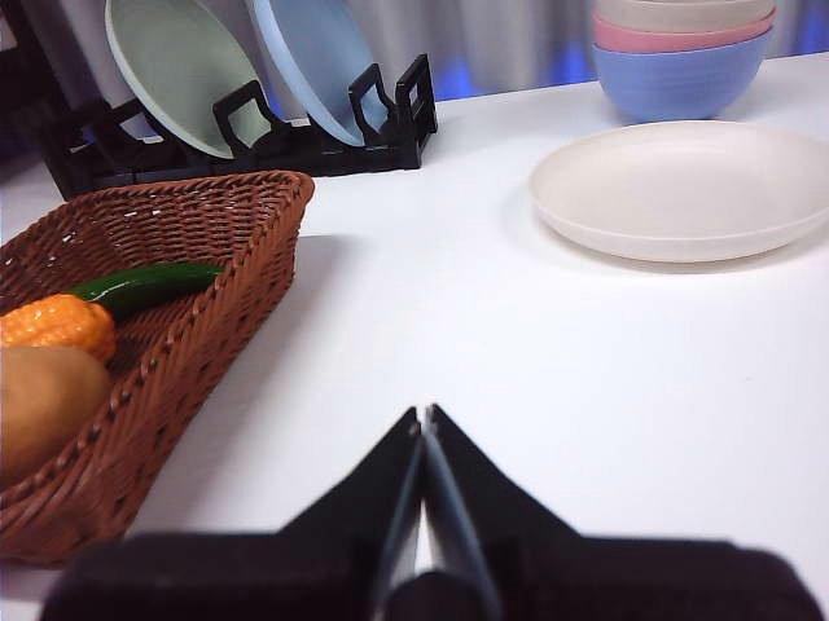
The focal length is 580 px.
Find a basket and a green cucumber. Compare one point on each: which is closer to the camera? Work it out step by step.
Basket: at (194, 312), depth: about 27.4 cm
Green cucumber: at (143, 285), depth: about 37.3 cm
Compare the depths: 27.4 < 37.3
Answer: basket
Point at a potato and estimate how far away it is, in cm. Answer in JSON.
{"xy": [40, 403], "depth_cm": 24.1}
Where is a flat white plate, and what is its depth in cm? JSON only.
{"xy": [685, 189], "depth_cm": 43.4}
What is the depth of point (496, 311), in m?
0.353
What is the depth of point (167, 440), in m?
0.283
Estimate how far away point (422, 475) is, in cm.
11.4
